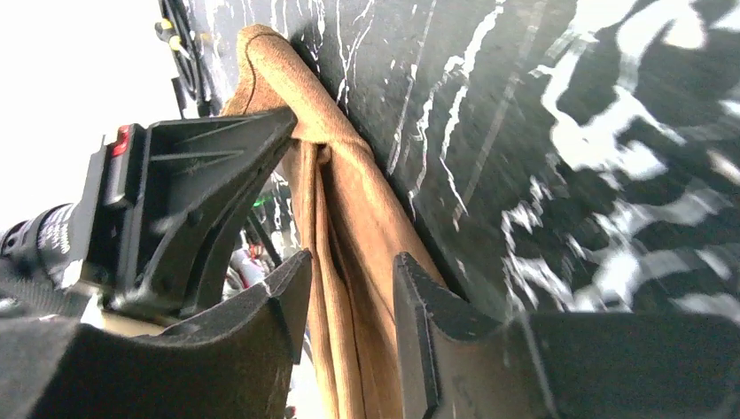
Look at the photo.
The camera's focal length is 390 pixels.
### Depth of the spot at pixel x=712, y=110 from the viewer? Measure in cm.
7.2 cm

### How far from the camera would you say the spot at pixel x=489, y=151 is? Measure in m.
0.121 m

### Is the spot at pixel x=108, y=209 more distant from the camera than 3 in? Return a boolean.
True

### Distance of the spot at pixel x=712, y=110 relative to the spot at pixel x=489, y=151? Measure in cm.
5.6 cm

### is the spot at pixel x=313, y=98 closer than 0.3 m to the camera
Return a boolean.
True

